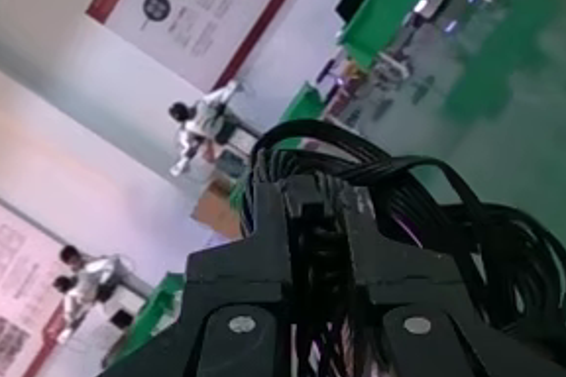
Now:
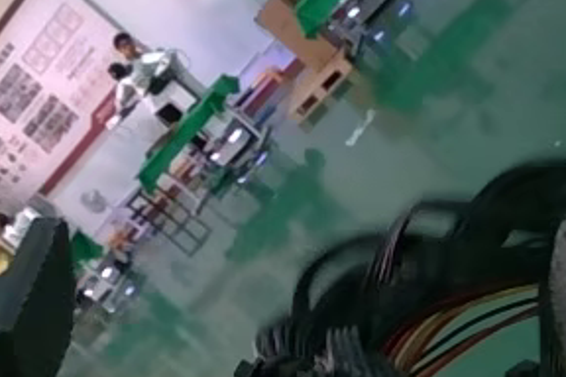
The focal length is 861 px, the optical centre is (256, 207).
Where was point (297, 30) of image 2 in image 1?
[234, 219]
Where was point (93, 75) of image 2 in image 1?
[39, 291]
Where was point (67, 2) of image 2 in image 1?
[7, 224]
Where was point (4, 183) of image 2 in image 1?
out of view
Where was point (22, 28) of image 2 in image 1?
out of view
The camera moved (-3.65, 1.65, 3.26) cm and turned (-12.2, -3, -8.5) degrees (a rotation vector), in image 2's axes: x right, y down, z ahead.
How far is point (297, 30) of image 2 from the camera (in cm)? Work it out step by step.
Match in image 1: (234, 219)
Lens distortion: small
Without the rotation = (234, 219) rotated by (12.2, 3, 8.5) degrees = (291, 34)
Disparity in x = 291 - 297 = -6 px, too small to triangulate
Depth by eye ≈ 489.4 cm
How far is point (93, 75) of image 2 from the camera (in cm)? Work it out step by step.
Match in image 1: (39, 291)
Lens distortion: small
Without the rotation = (39, 291) rotated by (12.2, 3, 8.5) degrees = (89, 78)
Disparity in x = 89 - 93 = -4 px, too small to triangulate
Depth by eye ≈ 632.0 cm
